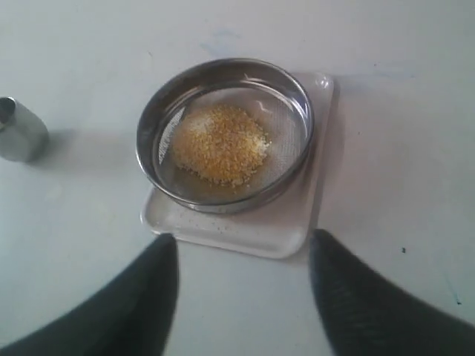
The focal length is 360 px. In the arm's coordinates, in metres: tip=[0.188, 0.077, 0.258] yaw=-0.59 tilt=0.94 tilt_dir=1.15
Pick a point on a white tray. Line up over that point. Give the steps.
White tray: pixel (272, 230)
Where the gripper would land: (297, 348)
Error right in the picture ≈ -0.016 m
Error up in the picture ≈ 0.110 m
Picture right, in the arm's axes = (cos(yaw), sin(yaw)) = (cos(-0.59), sin(-0.59)) = (0.831, -0.556)
Picture up, in the arm's axes = (-sin(yaw), cos(yaw)) = (0.556, 0.831)
Move = error right · picture right + error up · picture up = -0.016 · (0.831, -0.556) + 0.110 · (0.556, 0.831) = (0.048, 0.100) m
Goal = tip + move = (0.188, 0.077) + (0.048, 0.100) = (0.236, 0.177) m
Length of the move = √(0.048² + 0.100²) = 0.111 m
Lined up before moving (within 0.02 m)? 0.111 ≥ 0.02, so no
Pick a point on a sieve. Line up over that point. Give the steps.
Sieve: pixel (254, 85)
Where the gripper would land: (297, 348)
Error right in the picture ≈ -0.026 m
Error up in the picture ≈ 0.301 m
Picture right, in the arm's axes = (cos(yaw), sin(yaw)) = (cos(-0.59), sin(-0.59)) = (0.831, -0.556)
Picture up, in the arm's axes = (-sin(yaw), cos(yaw)) = (0.556, 0.831)
Move = error right · picture right + error up · picture up = -0.026 · (0.831, -0.556) + 0.301 · (0.556, 0.831) = (0.146, 0.265) m
Goal = tip + move = (0.188, 0.077) + (0.146, 0.265) = (0.334, 0.342) m
Length of the move = √(0.146² + 0.265²) = 0.303 m
Lined up before moving (within 0.02 m)? 0.303 ≥ 0.02, so no
